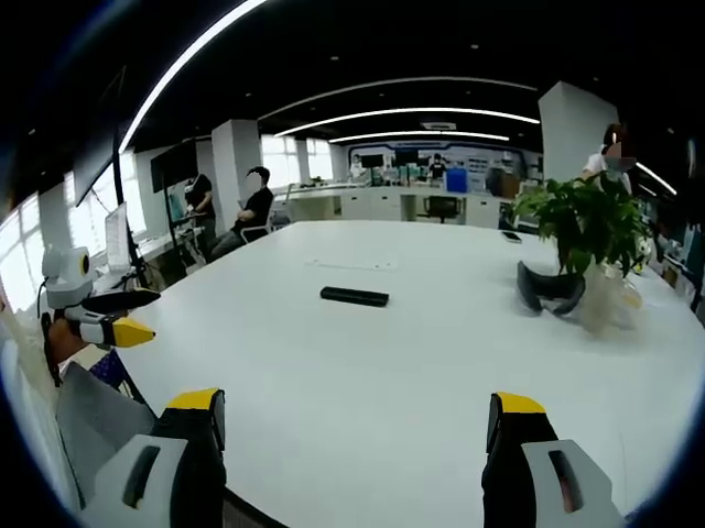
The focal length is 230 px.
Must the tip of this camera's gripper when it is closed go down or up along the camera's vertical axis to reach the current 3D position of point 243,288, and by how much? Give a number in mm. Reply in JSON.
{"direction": "up", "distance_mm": 38}

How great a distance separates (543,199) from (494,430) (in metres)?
0.587

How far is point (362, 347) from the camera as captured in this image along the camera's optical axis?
0.362 meters

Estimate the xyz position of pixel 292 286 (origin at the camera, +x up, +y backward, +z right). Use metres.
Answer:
(-0.010, -0.576, -0.157)

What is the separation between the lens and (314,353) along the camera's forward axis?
0.356 metres

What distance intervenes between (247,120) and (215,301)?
151.96 inches

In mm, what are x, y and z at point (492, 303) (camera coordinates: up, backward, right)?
(-43, -429, 294)

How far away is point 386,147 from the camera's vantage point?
5031mm

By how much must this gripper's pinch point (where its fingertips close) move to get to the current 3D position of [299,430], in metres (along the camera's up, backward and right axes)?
(-0.122, -0.104, -0.077)

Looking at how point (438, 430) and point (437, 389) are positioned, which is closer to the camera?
point (438, 430)

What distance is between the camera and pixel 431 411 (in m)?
0.241

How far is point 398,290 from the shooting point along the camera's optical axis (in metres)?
0.514

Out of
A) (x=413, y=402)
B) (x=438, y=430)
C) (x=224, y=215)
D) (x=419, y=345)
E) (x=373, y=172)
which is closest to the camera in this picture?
(x=438, y=430)

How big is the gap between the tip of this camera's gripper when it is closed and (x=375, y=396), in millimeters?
174

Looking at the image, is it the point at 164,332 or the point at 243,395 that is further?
the point at 164,332

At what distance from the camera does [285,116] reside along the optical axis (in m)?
3.473

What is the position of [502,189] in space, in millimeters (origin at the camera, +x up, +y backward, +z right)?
(1116, -2205, 1779)

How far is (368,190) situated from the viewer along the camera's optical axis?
2.596 meters

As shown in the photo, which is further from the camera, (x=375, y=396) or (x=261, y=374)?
(x=261, y=374)

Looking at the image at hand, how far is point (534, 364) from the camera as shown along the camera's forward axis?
265mm

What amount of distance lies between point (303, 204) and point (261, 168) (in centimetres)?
123.3

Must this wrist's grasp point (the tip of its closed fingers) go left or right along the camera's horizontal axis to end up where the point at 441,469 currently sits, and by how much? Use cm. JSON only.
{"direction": "right", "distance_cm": 7.9}

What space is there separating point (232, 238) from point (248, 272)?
1618 mm

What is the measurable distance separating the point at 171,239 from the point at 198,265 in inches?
15.75

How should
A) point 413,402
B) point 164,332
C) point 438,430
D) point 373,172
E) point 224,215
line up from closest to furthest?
point 438,430 < point 413,402 < point 164,332 < point 224,215 < point 373,172

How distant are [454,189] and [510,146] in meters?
3.293

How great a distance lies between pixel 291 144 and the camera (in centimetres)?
450.2
